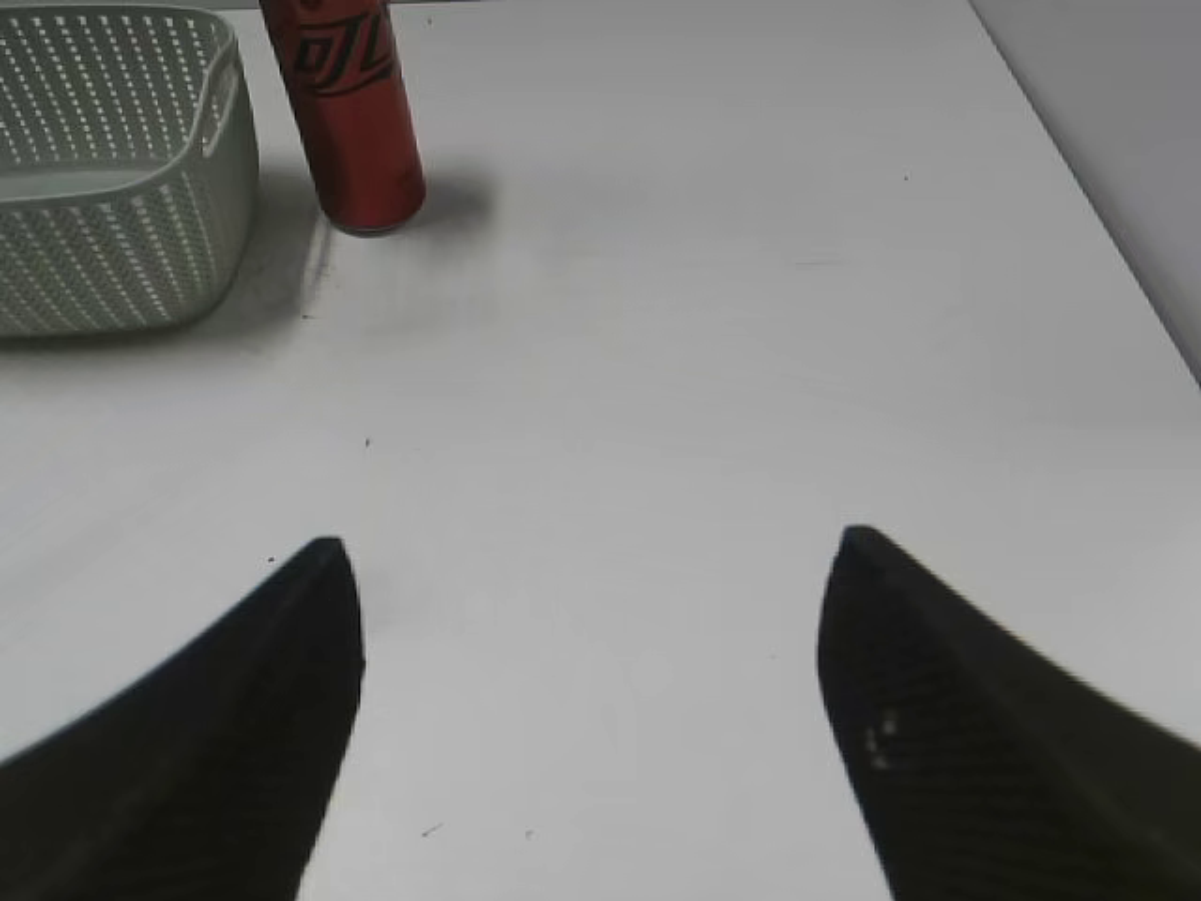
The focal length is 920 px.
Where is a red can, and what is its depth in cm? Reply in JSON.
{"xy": [348, 111], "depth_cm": 46.9}
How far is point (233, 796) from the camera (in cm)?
7.8
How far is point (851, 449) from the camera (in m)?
0.405
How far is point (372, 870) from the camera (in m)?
0.309
